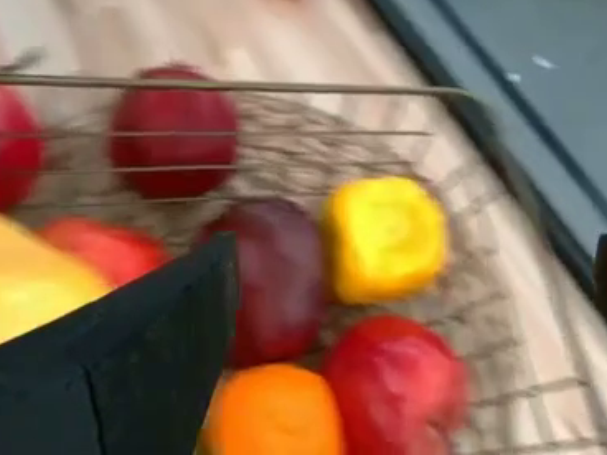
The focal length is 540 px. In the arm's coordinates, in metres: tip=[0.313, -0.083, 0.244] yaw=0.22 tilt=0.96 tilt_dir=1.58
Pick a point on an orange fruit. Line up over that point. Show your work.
Orange fruit: at (272, 412)
Going straight down, the gripper lands at: (291, 392)
Gap right in the picture ~ -0.007 m
Gap up in the picture ~ -0.010 m
Picture right, in the arm's axes = (cos(yaw), sin(yaw)) = (cos(0.22), sin(0.22)) = (0.976, 0.218)
Picture up, in the arm's axes = (-sin(yaw), cos(yaw)) = (-0.218, 0.976)
Move = gap right * picture right + gap up * picture up = -0.007 * (0.976, 0.218) + (-0.010) * (-0.218, 0.976) = (-0.005, -0.011) m
New position = tip + move = (0.313, -0.083) + (-0.005, -0.011) = (0.308, -0.094) m
Distance to move = sqrt((-0.005)**2 + (-0.011)**2) = 0.012 m
Already lined up (within 0.02 m)? 0.012 < 0.02, so yes
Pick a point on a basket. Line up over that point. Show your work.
Basket: at (309, 149)
Going straight down, the gripper lands at: (291, 392)
Gap right in the picture ~ 0.008 m
Gap up in the picture ~ 0.184 m
Picture right, in the arm's axes = (cos(yaw), sin(yaw)) = (cos(0.22), sin(0.22)) = (0.976, 0.218)
Picture up, in the arm's axes = (-sin(yaw), cos(yaw)) = (-0.218, 0.976)
Move = gap right * picture right + gap up * picture up = 0.008 * (0.976, 0.218) + 0.184 * (-0.218, 0.976) = (-0.032, 0.181) m
New position = tip + move = (0.313, -0.083) + (-0.032, 0.181) = (0.281, 0.098) m
Distance to move = sqrt((-0.032)**2 + 0.181**2) = 0.184 m
Already lined up (within 0.02 m)? 0.184 >= 0.02, so no
